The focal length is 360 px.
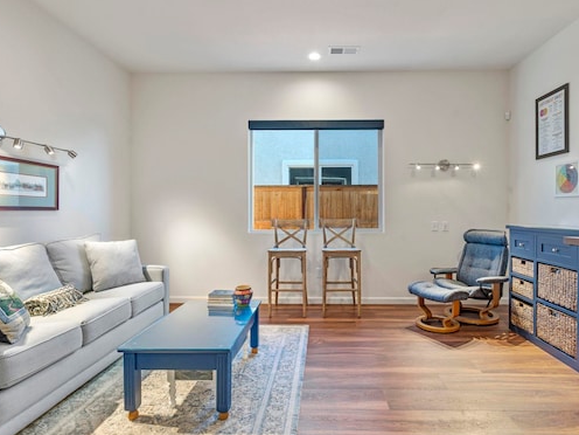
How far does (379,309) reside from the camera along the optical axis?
4258mm

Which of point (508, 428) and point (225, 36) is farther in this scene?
point (225, 36)

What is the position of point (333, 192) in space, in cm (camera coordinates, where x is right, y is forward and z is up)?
(57, 464, 33)

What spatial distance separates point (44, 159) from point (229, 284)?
233 centimetres

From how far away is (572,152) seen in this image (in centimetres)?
312

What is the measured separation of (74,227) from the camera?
375 centimetres

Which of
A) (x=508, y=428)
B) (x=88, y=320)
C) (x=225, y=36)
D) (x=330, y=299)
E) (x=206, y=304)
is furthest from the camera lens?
(x=330, y=299)

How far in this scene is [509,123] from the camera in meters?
4.21

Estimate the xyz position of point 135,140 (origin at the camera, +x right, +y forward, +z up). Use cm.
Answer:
(-193, 473, 97)

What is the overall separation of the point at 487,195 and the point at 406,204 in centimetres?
100

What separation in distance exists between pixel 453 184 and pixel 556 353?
2174mm

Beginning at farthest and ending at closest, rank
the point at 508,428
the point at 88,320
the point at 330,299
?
the point at 330,299 → the point at 88,320 → the point at 508,428

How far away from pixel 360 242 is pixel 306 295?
953 mm

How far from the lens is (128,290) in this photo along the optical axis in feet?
10.6

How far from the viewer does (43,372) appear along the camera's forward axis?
6.95 ft

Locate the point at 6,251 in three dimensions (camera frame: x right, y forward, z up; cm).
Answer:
(-191, 263, -23)

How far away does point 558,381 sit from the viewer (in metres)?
2.41

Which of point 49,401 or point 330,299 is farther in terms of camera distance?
point 330,299

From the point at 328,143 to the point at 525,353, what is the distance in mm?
3076

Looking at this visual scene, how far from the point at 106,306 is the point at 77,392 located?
55 centimetres

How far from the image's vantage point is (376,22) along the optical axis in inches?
126

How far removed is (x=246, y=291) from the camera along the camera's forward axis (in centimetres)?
283

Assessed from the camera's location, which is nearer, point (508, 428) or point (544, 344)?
point (508, 428)
